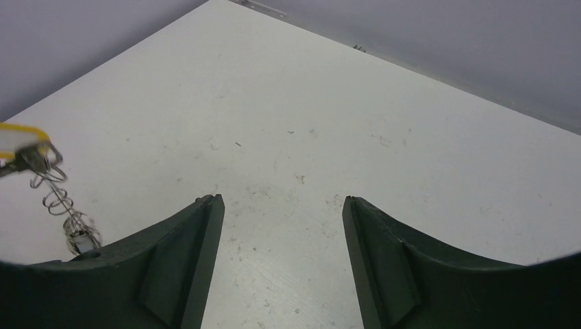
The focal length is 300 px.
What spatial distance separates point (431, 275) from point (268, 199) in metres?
0.385

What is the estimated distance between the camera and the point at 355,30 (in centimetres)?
68.5

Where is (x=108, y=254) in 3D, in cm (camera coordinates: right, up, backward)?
(-4.7, -2.3, -7.6)

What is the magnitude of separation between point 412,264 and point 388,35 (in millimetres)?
678

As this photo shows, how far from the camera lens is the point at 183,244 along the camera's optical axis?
9.5cm

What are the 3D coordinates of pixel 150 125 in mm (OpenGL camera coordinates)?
(-248, 69, -532)

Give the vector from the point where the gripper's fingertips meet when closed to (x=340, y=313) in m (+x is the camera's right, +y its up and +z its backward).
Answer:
(0.064, -0.159, -0.202)

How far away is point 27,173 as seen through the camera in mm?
475

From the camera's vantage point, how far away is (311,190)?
1.480 ft

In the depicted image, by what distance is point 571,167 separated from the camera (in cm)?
47.2

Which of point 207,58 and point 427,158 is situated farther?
point 207,58

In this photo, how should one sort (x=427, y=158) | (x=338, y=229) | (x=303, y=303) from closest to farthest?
(x=303, y=303) < (x=338, y=229) < (x=427, y=158)

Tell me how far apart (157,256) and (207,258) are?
0.049 metres

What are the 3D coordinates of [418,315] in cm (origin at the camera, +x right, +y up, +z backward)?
(3.1, -3.6, -6.9)

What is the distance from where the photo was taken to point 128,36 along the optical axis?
2.240ft

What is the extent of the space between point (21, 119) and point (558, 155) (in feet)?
3.103

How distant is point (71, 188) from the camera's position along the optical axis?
1.497ft

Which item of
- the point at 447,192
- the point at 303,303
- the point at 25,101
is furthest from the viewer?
the point at 25,101

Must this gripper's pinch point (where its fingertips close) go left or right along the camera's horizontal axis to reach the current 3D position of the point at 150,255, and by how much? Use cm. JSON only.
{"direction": "left", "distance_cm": 3.3}

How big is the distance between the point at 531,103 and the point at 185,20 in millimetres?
783

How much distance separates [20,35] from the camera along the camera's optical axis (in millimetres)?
521

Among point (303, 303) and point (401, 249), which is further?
point (303, 303)

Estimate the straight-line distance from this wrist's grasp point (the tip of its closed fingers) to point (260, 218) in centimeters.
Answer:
28.4

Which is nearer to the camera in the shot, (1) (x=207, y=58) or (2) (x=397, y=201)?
(2) (x=397, y=201)

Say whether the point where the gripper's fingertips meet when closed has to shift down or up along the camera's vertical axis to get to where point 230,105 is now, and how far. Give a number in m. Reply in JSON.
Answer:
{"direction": "up", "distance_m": 0.127}

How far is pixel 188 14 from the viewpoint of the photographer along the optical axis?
2.482ft

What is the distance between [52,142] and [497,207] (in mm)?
728
